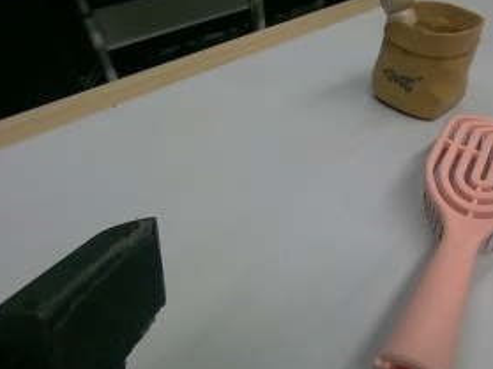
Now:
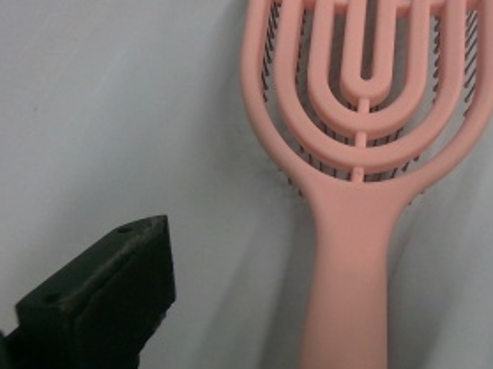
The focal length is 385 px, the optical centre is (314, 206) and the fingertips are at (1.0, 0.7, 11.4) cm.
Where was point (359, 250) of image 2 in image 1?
[463, 243]
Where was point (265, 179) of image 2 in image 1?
[415, 222]
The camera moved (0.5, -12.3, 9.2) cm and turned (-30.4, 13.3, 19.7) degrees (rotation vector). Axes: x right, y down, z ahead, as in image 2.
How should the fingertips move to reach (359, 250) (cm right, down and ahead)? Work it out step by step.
Same point in image 1: (463, 243)
Lens distortion: small
With the camera's turn undone = (463, 243) rotated by (30.4, -13.3, -19.7) degrees = (346, -8)
Shift in y = -8 - 250 = -258 px
Pixels from centre = -8 - 206 = -214 px
Depth = (focal length * move down - pixels from centre * move ahead) / shift = (385 * (-12.3) - (-214) * 9.2) / (-258) = (-4735.5 - (-1968.8)) / (-258) = -2766.7 / (-258) = 10.7 cm
Right of the camera = (x - centre x) * depth / focal length = (359 - 314) * 10.7 / 385 = 1.3 cm
Down from the camera = (y - centre y) * depth / focal length = (250 - 206) * 10.7 / 385 = 1.2 cm
Offset = (right, down, depth) - fingertips = (1.3, 1.2, 10.7) - (1.0, 0.7, 11.4) = (0.3, 0.5, -0.7) cm
If I closed now, would that point be between the fingertips? yes
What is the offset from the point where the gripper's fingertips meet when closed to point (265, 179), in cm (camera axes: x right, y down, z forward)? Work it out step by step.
Same point in image 1: (415, 222)
Lens distortion: small
With the camera's turn undone = (415, 222) rotated by (30.4, -13.3, -19.7) degrees = (292, -17)
Shift in y = -17 - 179 = -196 px
Pixels from centre = -17 - 206 = -223 px
Depth = (focal length * move down - pixels from centre * move ahead) / shift = (385 * (-12.3) - (-223) * 9.2) / (-196) = (-4735.5 - (-2051.6)) / (-196) = -2683.9 / (-196) = 13.7 cm
Right of the camera = (x - centre x) * depth / focal length = (265 - 314) * 13.7 / 385 = -1.7 cm
Down from the camera = (y - centre y) * depth / focal length = (179 - 206) * 13.7 / 385 = -1.0 cm
Offset = (right, down, depth) - fingertips = (-1.7, -1.0, 13.7) - (1.0, 0.7, 11.4) = (-2.7, -1.7, 2.3) cm
If I closed now, would that point be between the fingertips? no
